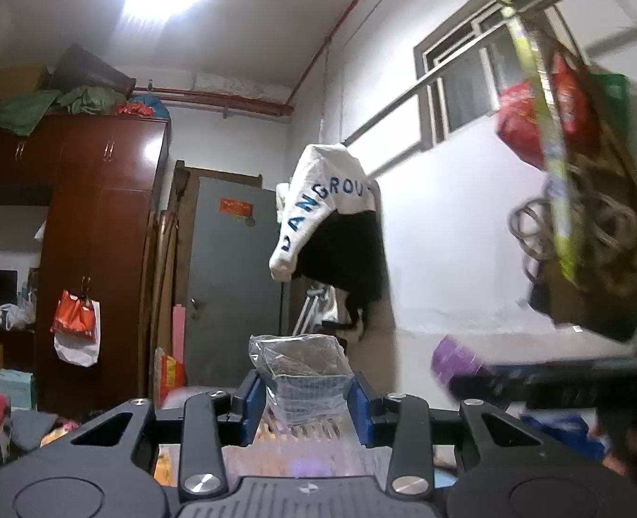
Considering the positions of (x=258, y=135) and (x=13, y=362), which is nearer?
(x=13, y=362)

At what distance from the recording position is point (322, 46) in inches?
99.71

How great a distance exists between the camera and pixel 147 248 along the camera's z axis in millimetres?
2220

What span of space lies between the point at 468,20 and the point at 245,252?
7.286 feet

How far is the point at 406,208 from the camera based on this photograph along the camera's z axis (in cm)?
136.5

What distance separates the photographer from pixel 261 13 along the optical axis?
219.6 cm

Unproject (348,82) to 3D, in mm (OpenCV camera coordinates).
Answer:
(197, -1115, 2022)

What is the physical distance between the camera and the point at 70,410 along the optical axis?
5.678 feet

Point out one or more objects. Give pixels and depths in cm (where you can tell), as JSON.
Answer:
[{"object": "small transparent packet", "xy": [303, 379]}, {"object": "grey door", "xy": [230, 285], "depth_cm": 264.5}]

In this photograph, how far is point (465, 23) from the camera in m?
1.14

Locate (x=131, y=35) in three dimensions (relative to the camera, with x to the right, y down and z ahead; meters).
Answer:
(-1.538, -1.967, 2.237)

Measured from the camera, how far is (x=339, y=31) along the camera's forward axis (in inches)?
89.23

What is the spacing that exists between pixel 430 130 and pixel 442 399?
1005mm

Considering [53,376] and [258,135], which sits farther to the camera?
[258,135]

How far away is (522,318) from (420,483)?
0.91 metres

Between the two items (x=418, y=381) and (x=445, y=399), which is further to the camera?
(x=418, y=381)

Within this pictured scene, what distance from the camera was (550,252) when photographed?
53.1 centimetres

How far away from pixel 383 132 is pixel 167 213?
1.83m
